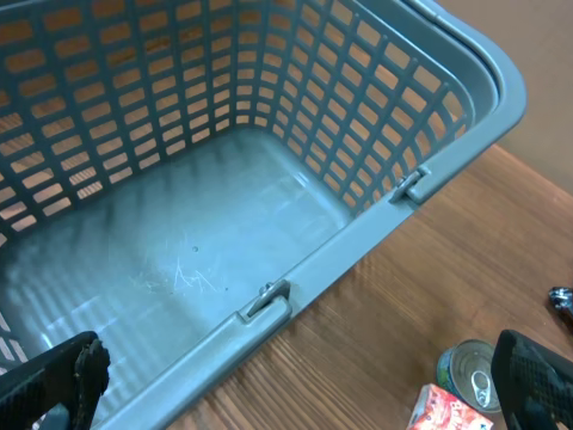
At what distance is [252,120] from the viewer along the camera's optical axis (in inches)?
20.30

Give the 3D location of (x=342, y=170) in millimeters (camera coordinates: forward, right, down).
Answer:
(462, 66, -54)

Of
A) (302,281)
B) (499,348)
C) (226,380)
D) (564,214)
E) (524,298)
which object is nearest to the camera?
(499,348)

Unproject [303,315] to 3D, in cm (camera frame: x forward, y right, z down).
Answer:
(44.5, 2.0, 11.6)

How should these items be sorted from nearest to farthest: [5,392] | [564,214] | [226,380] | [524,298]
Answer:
[5,392] < [226,380] < [524,298] < [564,214]

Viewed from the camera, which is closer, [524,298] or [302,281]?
[302,281]

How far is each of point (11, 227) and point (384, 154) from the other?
0.38m

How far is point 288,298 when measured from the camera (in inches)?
6.58

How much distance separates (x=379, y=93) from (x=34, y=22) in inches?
11.22

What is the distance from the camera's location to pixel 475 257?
525 millimetres

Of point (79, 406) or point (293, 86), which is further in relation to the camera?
point (293, 86)

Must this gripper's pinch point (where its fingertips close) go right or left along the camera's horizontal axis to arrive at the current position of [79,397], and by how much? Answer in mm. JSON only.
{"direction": "left", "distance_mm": 48}

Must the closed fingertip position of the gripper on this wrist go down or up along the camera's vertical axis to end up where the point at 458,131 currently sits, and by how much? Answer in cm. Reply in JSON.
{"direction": "up", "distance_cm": 10.0}

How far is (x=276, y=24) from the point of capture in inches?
16.16

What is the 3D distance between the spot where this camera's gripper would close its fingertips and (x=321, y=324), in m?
0.36

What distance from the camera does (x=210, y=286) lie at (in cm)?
42.0

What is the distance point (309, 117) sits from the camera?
1.502 ft

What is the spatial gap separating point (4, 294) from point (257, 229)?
0.26 metres

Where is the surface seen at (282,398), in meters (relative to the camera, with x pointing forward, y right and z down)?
(0.397, -0.004, 0.189)

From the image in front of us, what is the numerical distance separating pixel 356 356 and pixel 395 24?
1.109 feet

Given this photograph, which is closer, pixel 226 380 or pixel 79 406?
pixel 79 406

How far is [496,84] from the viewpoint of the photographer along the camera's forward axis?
0.890 feet

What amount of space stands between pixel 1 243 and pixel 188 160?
21.0 cm

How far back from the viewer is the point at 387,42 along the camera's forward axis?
336 mm

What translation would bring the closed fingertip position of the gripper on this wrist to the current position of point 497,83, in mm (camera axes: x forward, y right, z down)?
(175, 148, -128)

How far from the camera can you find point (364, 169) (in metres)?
0.43

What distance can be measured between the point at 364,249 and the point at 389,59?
22.7 centimetres
